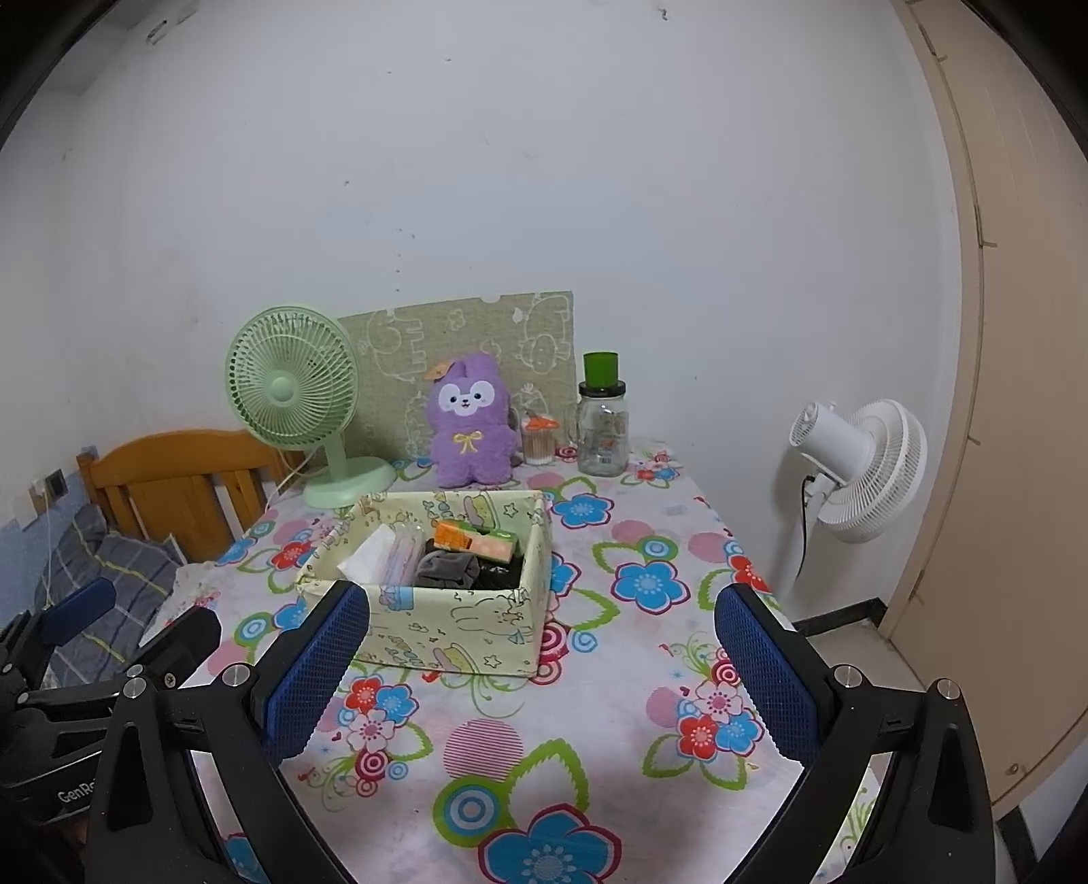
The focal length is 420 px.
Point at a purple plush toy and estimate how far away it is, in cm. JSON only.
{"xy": [474, 443], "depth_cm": 63.0}
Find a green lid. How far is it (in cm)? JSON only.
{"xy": [602, 366], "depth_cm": 58.9}
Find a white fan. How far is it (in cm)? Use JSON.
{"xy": [867, 455], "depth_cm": 58.5}
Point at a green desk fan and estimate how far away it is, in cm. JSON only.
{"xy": [292, 366], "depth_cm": 48.1}
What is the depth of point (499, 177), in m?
0.583
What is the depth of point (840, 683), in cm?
5.9
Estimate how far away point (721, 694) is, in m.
0.273
